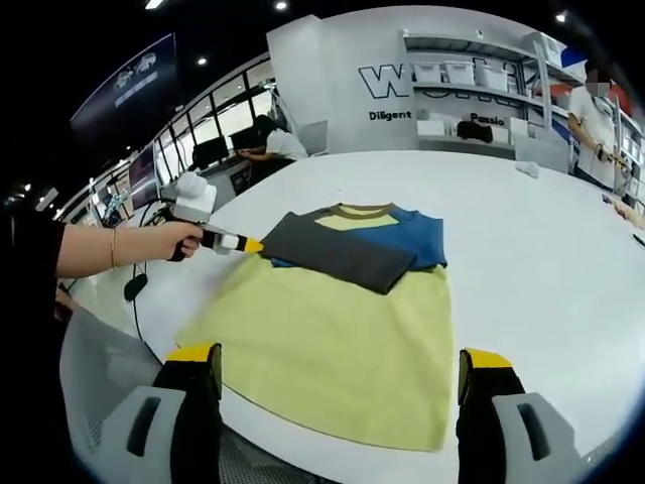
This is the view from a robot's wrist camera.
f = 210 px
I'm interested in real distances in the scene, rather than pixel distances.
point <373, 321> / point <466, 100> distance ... 111.2 in
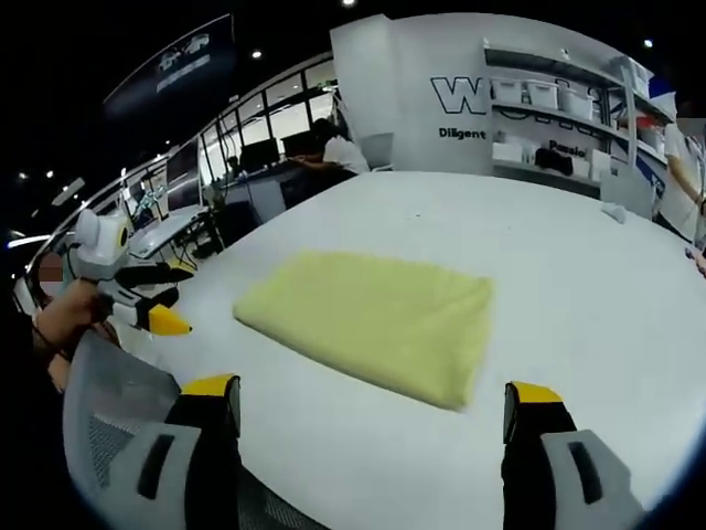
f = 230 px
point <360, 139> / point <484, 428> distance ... 101.5 in
